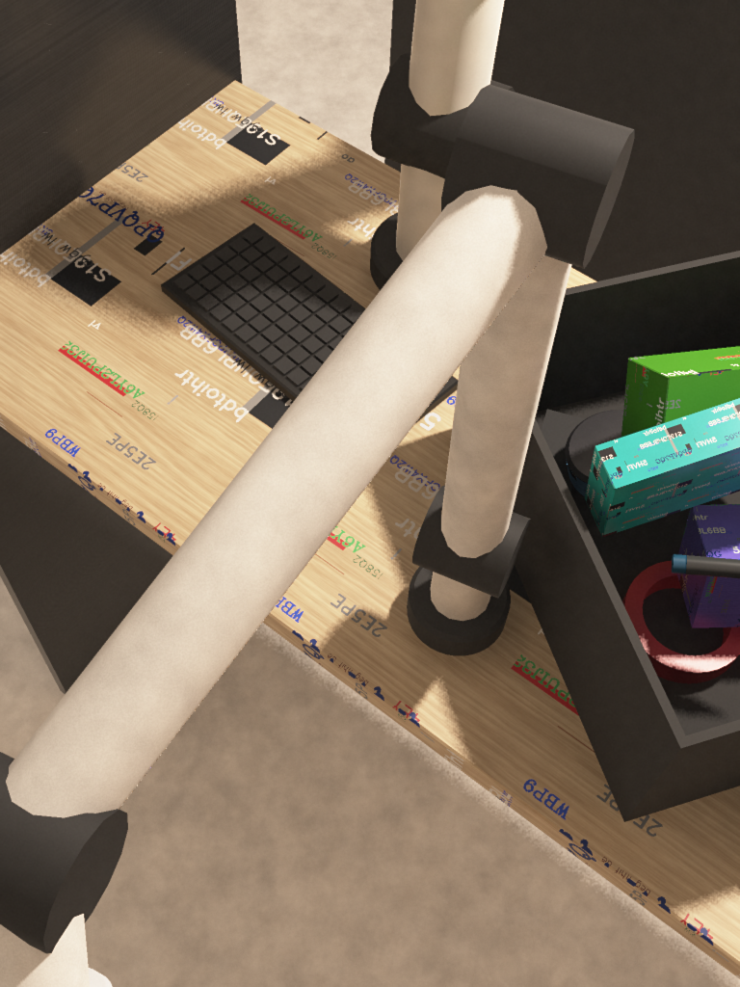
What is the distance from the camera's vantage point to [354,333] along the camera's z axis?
51.7 centimetres

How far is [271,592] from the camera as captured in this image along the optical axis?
505 millimetres

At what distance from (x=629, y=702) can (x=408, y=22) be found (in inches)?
44.77

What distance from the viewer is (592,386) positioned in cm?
109.2

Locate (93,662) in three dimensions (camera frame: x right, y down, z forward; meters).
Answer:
(-0.124, 0.076, 0.505)

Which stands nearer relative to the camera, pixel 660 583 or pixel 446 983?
pixel 660 583

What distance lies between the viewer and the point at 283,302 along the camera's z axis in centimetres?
114.9

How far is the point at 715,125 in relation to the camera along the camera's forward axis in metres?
1.39

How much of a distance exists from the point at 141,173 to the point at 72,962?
96.4cm

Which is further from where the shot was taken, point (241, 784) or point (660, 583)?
point (241, 784)

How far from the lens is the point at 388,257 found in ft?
3.81

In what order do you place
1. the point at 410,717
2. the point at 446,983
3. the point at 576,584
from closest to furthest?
1. the point at 576,584
2. the point at 410,717
3. the point at 446,983

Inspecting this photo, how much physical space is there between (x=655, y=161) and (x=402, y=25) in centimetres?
42.0

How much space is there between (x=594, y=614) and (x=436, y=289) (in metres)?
0.41

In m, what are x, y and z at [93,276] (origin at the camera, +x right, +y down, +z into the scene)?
(-0.290, -0.228, 1.183)

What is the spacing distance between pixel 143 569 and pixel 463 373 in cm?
130.5

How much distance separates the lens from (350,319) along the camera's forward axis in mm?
1139

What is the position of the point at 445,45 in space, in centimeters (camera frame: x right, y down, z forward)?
(6.3, -37.3, 93.9)

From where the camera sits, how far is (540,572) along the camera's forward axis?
946 mm

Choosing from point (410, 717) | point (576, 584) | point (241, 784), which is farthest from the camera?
point (241, 784)

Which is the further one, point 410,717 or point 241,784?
point 241,784

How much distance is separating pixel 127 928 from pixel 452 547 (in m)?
1.16

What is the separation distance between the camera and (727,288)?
1.02 metres
